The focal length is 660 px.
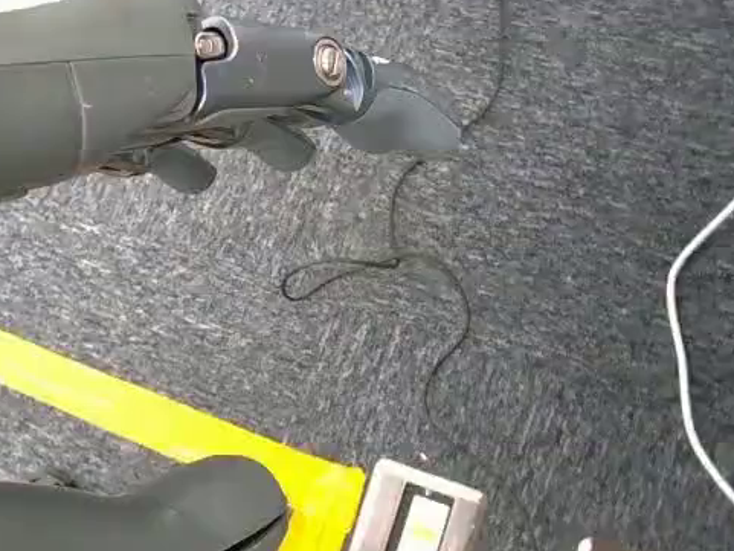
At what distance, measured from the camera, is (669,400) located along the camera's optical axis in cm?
70.5

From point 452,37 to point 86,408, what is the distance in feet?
2.10

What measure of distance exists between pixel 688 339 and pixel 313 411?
0.40 metres

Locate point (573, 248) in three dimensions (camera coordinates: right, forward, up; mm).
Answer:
(222, 747, 29)

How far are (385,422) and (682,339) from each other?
0.32 metres

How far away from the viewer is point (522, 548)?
2.265ft

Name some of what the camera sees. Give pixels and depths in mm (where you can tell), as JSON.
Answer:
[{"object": "white cable", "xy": [675, 290]}, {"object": "floor socket", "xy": [417, 530], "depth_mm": 703}]

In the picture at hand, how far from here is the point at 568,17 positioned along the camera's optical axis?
80.2 centimetres

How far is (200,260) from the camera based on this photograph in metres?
0.80

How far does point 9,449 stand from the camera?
777mm

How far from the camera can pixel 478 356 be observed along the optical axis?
73.5 centimetres

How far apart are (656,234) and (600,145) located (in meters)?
0.12

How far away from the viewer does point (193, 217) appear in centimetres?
80.8

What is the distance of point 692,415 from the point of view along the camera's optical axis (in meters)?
0.70

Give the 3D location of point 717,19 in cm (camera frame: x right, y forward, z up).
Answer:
(38.6, 78.2, 28.4)
